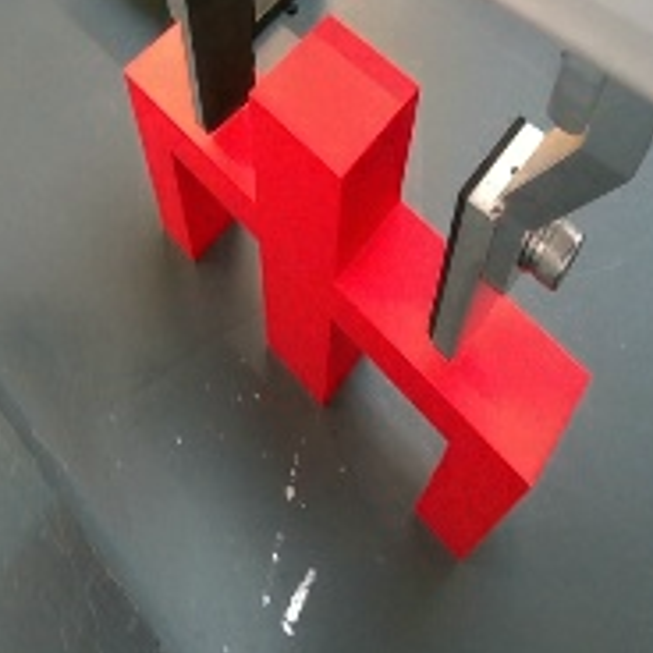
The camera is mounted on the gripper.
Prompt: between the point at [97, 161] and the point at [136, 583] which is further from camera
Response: the point at [97, 161]

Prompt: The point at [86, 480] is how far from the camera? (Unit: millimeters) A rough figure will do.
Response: 197 millimeters

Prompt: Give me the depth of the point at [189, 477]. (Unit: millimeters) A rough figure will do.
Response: 199 millimeters

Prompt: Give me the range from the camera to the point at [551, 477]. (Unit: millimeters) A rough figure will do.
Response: 205 millimeters

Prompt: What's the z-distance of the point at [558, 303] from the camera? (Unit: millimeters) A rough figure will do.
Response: 232 millimeters

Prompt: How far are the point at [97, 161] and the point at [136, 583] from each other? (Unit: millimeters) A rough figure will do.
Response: 145 millimeters

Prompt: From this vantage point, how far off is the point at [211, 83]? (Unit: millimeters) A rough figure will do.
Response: 170 millimeters

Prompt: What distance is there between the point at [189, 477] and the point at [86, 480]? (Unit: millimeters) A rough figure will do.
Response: 37 millimeters

